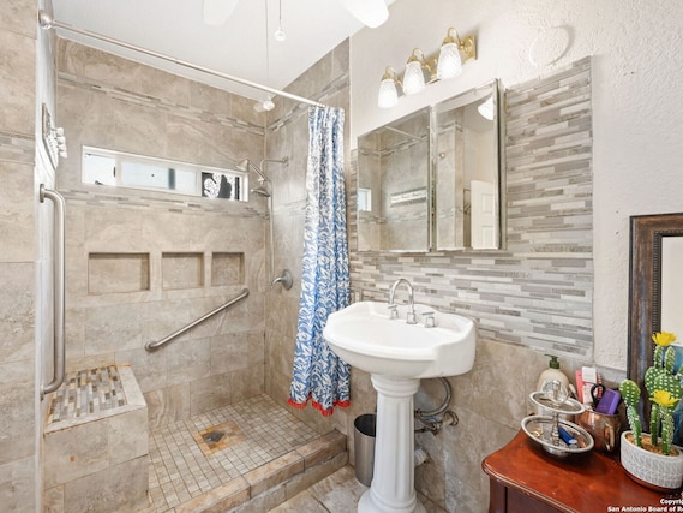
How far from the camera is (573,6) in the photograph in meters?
1.12

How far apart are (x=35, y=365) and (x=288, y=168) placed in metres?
1.88

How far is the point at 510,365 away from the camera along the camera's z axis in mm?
1276

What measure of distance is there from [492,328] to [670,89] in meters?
0.92

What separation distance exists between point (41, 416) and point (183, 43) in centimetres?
215

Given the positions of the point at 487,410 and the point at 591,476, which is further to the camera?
the point at 487,410

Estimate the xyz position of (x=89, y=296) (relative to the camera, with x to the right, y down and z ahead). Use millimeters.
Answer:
(-1642, 257, 1961)

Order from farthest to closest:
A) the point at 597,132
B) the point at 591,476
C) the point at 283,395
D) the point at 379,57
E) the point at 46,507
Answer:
the point at 283,395 > the point at 379,57 > the point at 46,507 > the point at 597,132 > the point at 591,476

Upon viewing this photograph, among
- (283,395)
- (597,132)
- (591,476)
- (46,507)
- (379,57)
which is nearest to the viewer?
(591,476)

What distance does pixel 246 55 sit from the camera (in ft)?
6.91

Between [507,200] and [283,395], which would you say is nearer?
[507,200]

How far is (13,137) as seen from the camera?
1001mm

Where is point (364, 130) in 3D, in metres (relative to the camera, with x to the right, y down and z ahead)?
(0.13, -0.74, 1.87)

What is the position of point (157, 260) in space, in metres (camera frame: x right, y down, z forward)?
(-1.32, 0.03, 2.19)

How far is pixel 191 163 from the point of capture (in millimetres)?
2340

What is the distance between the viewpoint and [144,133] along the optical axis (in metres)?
2.15

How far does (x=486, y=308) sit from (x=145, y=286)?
2.20 meters

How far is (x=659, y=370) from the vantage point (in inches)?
34.9

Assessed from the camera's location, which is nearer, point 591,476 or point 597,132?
point 591,476

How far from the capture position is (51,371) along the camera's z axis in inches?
60.6

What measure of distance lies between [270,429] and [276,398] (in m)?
0.38

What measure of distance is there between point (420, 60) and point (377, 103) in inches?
13.4

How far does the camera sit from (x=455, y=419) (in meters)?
1.45
